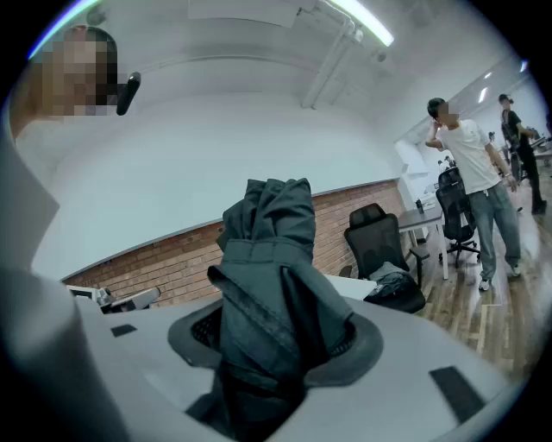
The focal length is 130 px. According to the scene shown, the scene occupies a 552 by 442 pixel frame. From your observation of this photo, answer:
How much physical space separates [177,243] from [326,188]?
134.7cm

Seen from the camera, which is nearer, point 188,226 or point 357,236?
point 188,226

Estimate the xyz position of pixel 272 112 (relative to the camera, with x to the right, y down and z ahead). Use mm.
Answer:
(-43, -1287, 1242)

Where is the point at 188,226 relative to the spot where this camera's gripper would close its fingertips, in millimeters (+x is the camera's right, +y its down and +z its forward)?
(-583, -33, 668)

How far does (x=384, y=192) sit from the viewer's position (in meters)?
1.734

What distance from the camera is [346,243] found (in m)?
1.254

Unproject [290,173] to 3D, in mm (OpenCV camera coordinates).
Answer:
(118, -434, 1091)

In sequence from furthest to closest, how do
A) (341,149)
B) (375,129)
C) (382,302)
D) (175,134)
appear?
1. (375,129)
2. (341,149)
3. (175,134)
4. (382,302)

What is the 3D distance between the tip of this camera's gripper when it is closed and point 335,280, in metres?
0.831

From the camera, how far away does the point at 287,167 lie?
3.610 feet

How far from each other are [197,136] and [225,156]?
363 mm

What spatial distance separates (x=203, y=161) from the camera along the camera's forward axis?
0.896m

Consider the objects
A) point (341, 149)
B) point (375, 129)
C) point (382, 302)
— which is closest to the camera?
point (382, 302)

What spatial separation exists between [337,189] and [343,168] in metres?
0.319

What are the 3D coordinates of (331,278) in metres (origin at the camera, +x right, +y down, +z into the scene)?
(0.386, 0.385, 0.838)

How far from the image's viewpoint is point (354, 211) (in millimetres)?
1156

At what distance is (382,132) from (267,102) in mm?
2399

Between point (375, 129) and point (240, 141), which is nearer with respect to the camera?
point (240, 141)

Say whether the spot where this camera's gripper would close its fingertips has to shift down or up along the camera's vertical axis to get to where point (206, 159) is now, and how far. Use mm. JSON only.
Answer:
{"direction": "up", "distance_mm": 567}

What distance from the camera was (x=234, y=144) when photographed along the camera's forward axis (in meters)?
1.004

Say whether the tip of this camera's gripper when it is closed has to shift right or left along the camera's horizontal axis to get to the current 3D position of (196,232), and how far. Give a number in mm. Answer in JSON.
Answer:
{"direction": "left", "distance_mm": 597}

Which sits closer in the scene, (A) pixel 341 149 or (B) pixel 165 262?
(B) pixel 165 262

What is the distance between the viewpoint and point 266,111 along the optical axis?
1216 millimetres

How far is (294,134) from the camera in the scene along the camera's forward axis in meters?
1.240

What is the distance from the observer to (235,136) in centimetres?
102.4

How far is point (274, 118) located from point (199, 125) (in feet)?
2.598

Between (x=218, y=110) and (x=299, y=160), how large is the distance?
40.41 inches
